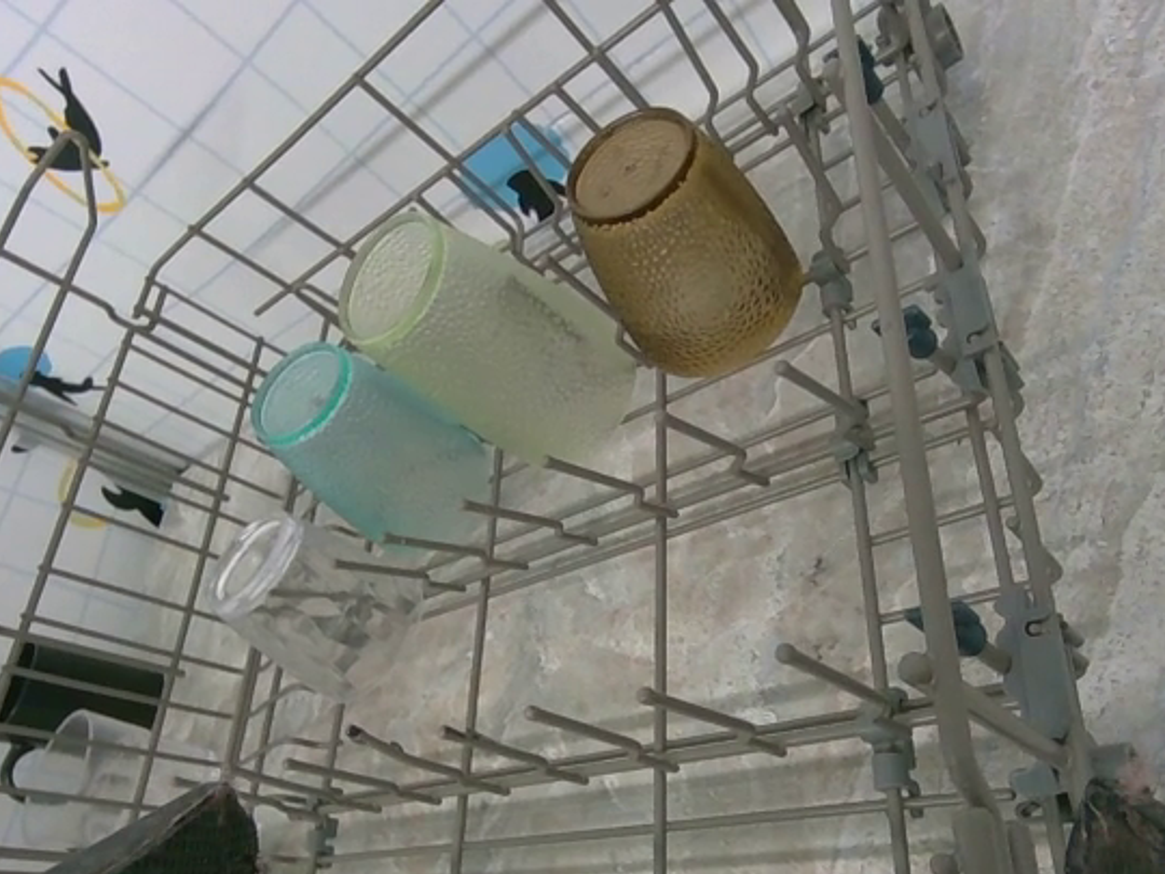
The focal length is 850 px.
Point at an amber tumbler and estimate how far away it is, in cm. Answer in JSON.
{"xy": [691, 257], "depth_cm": 29.1}
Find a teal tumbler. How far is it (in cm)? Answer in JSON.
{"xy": [380, 454], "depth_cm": 38.4}
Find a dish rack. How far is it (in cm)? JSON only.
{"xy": [475, 840], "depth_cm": 40.0}
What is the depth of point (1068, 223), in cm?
32.8
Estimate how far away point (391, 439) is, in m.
0.385
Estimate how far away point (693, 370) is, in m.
0.335
